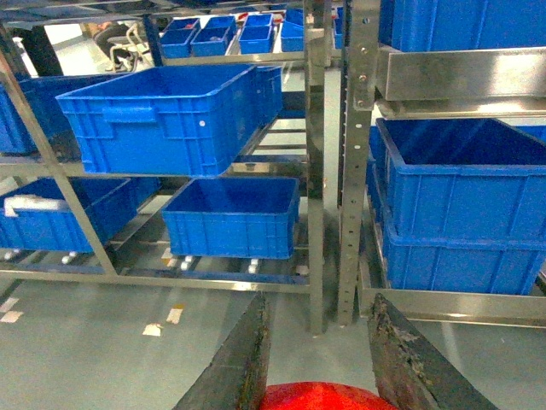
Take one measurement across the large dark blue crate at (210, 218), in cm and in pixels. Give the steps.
Actual size ≈ 42.4 cm
Edge pixels: (164, 218), (297, 218)
Apparent size = 297 - 164 = 133 px
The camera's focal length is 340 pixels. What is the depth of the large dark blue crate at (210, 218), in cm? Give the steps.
Depth = focal length × actual size / apparent size = 340 × 42.4 / 133 = 108.4 cm
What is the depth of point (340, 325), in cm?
118.7
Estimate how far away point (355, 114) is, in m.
0.716
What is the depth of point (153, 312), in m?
1.299
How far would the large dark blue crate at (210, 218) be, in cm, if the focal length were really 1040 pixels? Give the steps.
Depth = focal length × actual size / apparent size = 1040 × 42.4 / 133 = 331.5 cm
